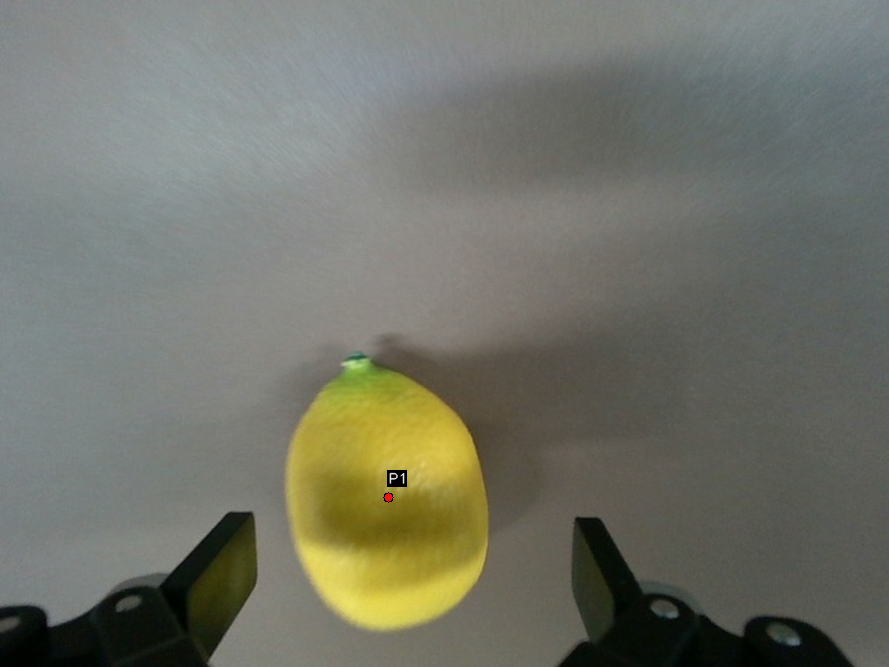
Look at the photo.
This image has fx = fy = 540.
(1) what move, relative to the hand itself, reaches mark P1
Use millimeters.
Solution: Left by 6 mm, up by 20 mm, back by 15 mm.
